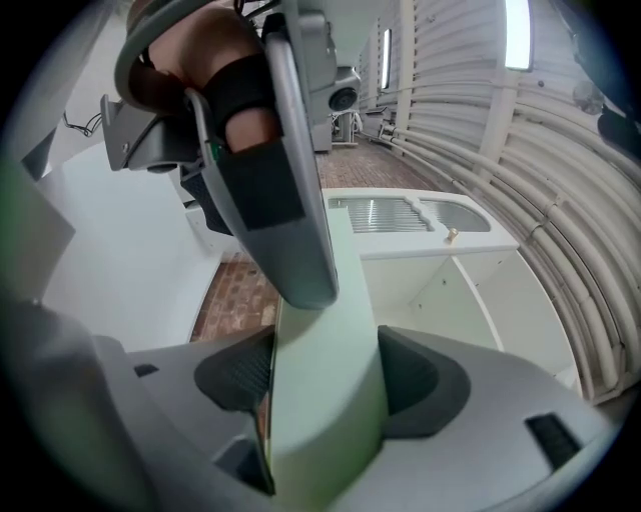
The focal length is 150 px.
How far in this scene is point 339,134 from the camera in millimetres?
2438

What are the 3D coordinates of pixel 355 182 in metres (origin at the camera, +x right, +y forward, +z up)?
(0.276, 1.280, 0.661)

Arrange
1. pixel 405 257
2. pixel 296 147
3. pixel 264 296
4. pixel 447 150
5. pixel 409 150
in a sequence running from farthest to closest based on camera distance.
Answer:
pixel 409 150
pixel 447 150
pixel 264 296
pixel 405 257
pixel 296 147

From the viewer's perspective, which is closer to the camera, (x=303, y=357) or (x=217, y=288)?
(x=303, y=357)

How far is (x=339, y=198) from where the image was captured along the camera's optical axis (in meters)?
0.427

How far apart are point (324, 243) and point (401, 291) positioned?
0.393 meters

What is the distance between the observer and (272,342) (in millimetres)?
71

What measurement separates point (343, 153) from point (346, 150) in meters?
0.256

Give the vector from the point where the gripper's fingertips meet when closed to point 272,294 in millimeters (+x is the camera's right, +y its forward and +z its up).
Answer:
(-198, 470, -103)

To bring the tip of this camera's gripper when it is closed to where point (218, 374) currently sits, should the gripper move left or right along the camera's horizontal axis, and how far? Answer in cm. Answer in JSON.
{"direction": "left", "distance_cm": 2.7}

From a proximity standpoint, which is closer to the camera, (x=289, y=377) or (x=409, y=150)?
(x=289, y=377)

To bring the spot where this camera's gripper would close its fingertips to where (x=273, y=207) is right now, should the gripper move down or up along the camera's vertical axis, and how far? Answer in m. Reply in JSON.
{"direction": "up", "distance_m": 0.069}

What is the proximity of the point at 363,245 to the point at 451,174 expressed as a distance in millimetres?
1674

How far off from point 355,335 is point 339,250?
6.0 centimetres

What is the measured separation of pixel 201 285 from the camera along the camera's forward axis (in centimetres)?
50.9

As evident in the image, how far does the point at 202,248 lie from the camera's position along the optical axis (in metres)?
0.590

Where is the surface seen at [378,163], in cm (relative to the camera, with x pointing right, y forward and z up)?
(69.2, 172.7, 119.1)

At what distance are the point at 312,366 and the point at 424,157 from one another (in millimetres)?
2174

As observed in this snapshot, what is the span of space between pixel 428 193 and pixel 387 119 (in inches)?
127.91

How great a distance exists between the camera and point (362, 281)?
0.082 meters

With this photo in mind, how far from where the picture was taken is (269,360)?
63mm

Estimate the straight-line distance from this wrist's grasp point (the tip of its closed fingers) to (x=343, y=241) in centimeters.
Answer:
6.6

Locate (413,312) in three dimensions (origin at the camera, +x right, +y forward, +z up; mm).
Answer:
(279, 423, -180)

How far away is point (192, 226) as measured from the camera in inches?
20.34

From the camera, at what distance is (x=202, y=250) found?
59.0 centimetres

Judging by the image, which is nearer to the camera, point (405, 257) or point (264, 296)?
point (405, 257)

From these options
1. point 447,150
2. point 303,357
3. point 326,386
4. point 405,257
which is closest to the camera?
point 326,386
